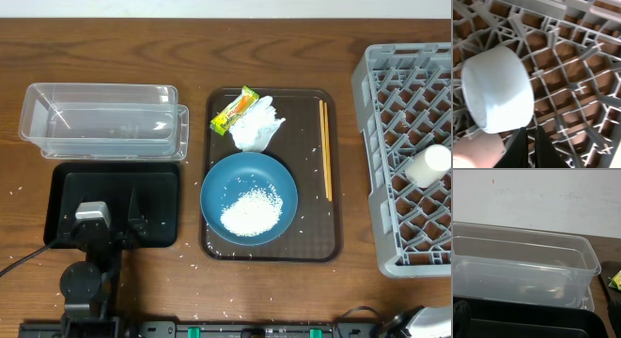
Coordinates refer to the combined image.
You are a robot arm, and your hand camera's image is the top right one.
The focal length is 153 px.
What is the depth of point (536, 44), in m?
0.271
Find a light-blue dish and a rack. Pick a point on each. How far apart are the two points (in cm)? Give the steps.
Light-blue dish: pixel (496, 95), depth ≈ 16.2 cm
Rack: pixel (591, 89), depth ≈ 25.6 cm
Gap in the image plane ≈ 14.0 cm
Depth gap = 25.6 - 16.2 = 9.4 cm
Distance = √(gap in the image plane² + depth gap²) = √(14.0² + 9.4²) = 16.9 cm
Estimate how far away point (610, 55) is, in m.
0.241
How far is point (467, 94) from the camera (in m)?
0.202
